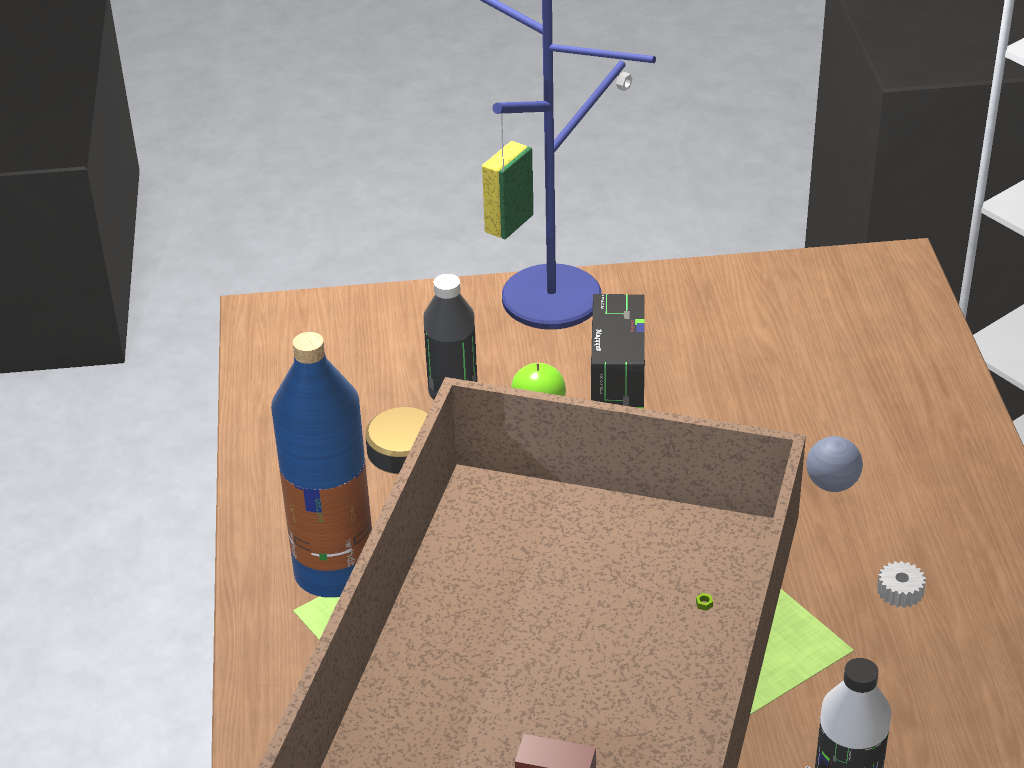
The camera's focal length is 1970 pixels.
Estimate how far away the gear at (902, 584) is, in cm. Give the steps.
Real span ≈ 4.7 cm
Edges: (878, 581), (924, 587)
Span in pixels = √((924 − 878)² + (587 − 581)²) = 46 px
Distance = focal length × real span / span in pixels = 1970 × 4.7 / 46 = 201.3 cm
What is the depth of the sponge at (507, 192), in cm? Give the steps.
Real span ≈ 10.6 cm
Edges: (506, 145), (508, 235)
Span in pixels = √((508 − 506)² + (235 − 145)²) = 90 px
Distance = focal length × real span / span in pixels = 1970 × 10.6 / 90 = 232.0 cm
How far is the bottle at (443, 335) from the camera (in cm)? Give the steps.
Real span ≈ 5.6 cm
Edges: (425, 337), (474, 334)
Span in pixels = √((474 − 425)² + (337 − 334)²) = 49 px
Distance = focal length × real span / span in pixels = 1970 × 5.6 / 49 = 225.1 cm
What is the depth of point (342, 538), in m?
2.03
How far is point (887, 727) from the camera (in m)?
1.78
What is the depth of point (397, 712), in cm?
195.5
